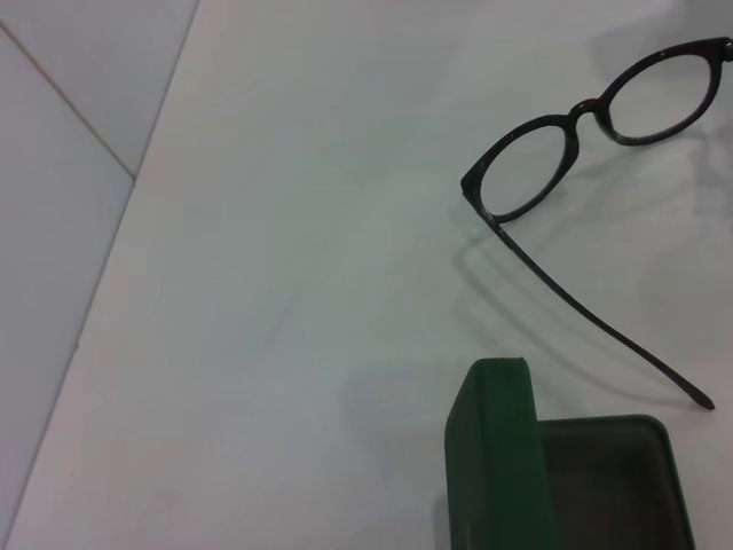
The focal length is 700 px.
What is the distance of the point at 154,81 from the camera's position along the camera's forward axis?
545mm

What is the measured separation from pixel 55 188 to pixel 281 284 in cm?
15.3

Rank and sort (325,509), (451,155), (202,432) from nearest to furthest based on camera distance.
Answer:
(325,509) → (202,432) → (451,155)

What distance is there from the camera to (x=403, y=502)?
0.997 ft

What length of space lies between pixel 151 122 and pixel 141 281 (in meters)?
0.155

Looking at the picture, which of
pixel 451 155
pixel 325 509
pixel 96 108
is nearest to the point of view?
pixel 325 509

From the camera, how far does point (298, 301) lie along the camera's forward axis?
1.283 ft

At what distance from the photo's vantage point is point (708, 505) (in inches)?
10.37

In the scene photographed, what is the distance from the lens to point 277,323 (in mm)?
386

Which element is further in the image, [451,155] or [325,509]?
[451,155]

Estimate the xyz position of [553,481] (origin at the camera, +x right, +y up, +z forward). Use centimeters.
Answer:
(7.7, -8.1, 27.8)

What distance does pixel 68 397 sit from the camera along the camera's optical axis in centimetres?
40.4

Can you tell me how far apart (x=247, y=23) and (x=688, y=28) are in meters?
0.341

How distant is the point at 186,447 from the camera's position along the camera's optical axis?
1.177 feet

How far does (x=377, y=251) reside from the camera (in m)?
0.393

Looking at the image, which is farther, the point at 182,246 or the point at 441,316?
the point at 182,246

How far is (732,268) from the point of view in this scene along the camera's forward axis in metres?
0.316

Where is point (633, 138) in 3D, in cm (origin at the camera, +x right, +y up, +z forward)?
(14.5, 7.4, 37.2)

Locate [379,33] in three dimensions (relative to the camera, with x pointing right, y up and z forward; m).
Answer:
(0.015, 0.180, 0.517)

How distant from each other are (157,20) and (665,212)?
16.50 inches

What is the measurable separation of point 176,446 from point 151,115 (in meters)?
0.282

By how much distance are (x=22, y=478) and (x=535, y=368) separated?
27.3 centimetres

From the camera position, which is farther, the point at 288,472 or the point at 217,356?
the point at 217,356
